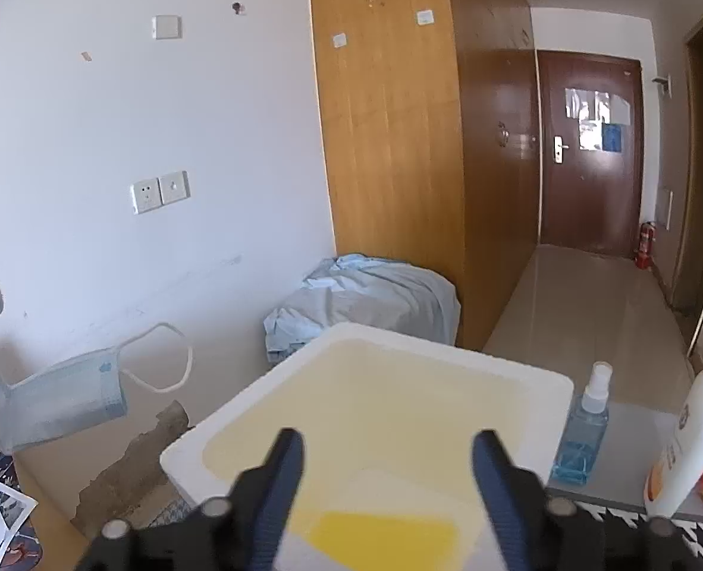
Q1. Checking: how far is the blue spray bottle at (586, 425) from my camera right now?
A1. 24.0 cm

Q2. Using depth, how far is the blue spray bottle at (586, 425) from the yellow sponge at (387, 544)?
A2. 19.3 cm

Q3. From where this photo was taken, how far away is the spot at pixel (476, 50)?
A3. 119.4 cm

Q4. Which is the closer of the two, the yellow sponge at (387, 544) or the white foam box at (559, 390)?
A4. the white foam box

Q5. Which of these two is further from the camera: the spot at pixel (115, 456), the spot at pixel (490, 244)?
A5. the spot at pixel (490, 244)

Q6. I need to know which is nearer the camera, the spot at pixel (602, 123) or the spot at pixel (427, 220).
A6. the spot at pixel (427, 220)

